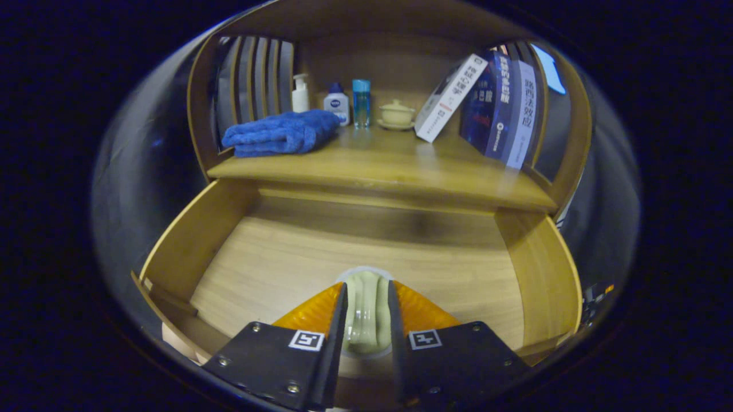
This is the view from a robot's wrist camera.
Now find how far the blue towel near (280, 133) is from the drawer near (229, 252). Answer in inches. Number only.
9.2

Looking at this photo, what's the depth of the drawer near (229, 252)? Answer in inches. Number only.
9.5

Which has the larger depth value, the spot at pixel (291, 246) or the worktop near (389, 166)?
spot at pixel (291, 246)

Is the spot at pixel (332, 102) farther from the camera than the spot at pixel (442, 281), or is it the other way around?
spot at pixel (332, 102)

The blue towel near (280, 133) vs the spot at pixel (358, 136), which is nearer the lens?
blue towel near (280, 133)

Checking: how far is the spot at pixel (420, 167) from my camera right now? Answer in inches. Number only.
8.7

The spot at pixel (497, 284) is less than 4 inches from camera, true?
no

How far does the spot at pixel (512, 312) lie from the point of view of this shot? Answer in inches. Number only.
6.4

